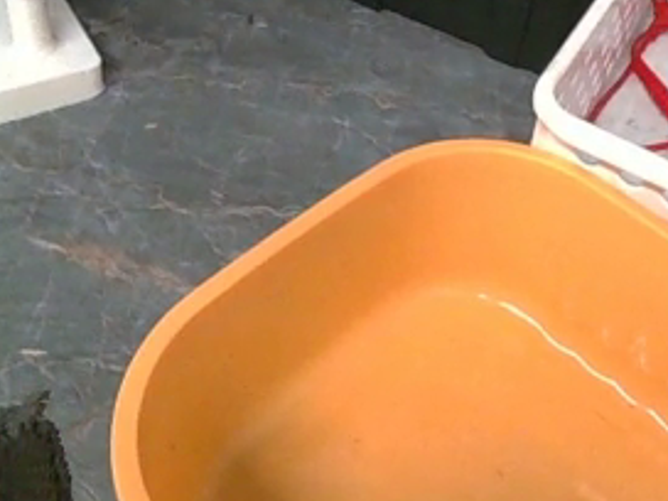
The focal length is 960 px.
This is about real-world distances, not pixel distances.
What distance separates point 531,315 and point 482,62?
0.455ft

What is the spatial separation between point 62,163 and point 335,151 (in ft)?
0.322

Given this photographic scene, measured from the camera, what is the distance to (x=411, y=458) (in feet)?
0.959

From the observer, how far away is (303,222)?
0.859 ft

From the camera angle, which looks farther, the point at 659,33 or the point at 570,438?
the point at 659,33

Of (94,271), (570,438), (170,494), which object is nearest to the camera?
(170,494)

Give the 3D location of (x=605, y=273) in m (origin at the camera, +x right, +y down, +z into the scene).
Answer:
(0.084, 0.008, 0.291)

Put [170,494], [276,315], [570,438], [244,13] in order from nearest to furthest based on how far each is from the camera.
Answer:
[170,494] < [276,315] < [570,438] < [244,13]

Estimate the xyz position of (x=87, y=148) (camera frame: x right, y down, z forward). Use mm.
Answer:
(-89, -38, 364)

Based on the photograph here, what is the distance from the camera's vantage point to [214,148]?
369 mm

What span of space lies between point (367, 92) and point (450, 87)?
0.036 metres

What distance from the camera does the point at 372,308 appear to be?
0.308m

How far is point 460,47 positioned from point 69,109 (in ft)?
0.540

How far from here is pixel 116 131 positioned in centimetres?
37.1

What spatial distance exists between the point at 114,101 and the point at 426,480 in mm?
191

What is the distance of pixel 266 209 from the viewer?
0.353 metres

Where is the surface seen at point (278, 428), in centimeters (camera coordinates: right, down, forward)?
(-1.5, 5.1, 29.1)

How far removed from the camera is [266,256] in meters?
0.254

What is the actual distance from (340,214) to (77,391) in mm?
99

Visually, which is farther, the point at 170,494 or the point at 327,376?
the point at 327,376

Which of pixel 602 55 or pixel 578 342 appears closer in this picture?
pixel 578 342

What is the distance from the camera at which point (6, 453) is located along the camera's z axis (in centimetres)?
9.6

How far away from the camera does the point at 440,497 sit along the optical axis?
28.6cm
